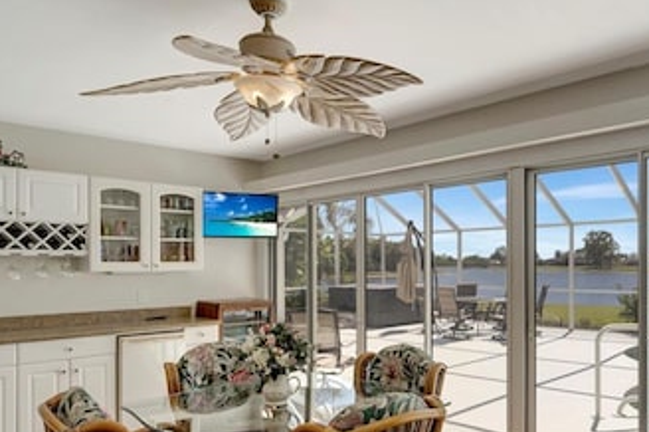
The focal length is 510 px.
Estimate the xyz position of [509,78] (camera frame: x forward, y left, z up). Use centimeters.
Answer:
(310, -116, 85)

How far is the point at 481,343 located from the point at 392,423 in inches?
89.9

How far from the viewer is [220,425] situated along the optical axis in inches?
101

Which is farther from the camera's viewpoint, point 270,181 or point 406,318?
point 270,181

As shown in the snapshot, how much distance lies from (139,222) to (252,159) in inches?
58.2

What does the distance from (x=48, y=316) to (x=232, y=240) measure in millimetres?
1838

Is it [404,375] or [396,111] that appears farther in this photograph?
[396,111]

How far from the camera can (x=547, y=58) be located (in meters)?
2.76

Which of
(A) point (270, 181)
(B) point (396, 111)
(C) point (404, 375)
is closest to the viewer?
(C) point (404, 375)

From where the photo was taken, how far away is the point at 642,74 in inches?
104

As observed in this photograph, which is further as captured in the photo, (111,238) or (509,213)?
(111,238)

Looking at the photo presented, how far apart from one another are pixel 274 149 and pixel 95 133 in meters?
1.54

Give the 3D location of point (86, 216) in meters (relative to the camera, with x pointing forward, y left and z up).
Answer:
(4.84, 1.94, -0.04)

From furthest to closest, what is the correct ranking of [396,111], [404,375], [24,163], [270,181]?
[270,181]
[24,163]
[396,111]
[404,375]

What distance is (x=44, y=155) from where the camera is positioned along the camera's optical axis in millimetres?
4982

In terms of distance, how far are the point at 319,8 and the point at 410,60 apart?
2.34 feet

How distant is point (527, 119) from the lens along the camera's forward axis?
3.23 meters

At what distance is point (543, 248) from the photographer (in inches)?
131

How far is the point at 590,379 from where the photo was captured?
3.19 meters

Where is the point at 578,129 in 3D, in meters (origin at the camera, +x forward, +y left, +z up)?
(2.88, -1.53, 0.52)

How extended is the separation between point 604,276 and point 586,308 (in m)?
0.25

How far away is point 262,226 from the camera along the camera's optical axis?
5.73 metres

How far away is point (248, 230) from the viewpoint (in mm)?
5685
